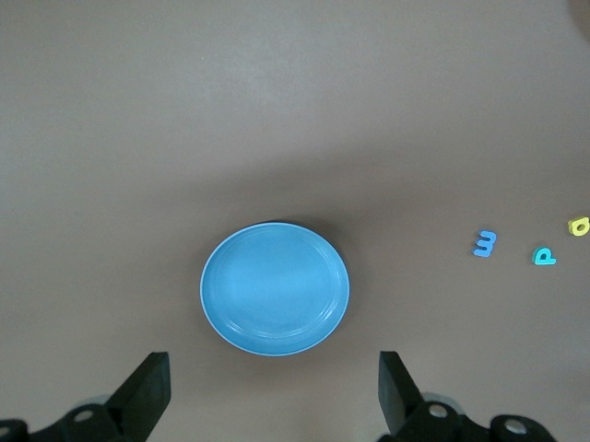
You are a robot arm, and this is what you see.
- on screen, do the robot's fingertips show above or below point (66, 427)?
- Above.
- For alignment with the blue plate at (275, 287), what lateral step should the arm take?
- 0.8 inches left.
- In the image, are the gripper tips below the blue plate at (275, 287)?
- Yes.
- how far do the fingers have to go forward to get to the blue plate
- Around 12.8 inches.
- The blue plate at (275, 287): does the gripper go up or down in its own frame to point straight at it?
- Down.
